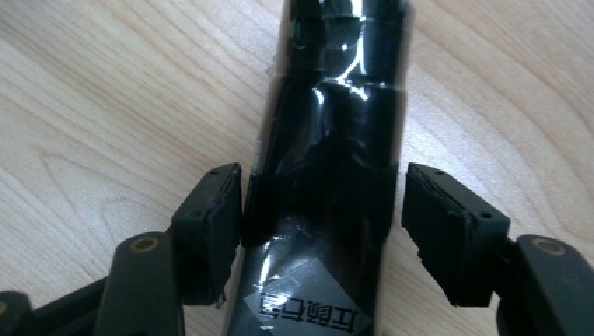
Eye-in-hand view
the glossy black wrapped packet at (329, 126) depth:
2.8 inches
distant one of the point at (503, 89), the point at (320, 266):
The point at (503, 89)
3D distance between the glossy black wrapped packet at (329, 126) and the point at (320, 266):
1.3 inches
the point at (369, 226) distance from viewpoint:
2.9 inches
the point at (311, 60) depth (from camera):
2.8 inches
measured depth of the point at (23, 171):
4.4 inches
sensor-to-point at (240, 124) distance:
4.4 inches
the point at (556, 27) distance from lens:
4.4 inches
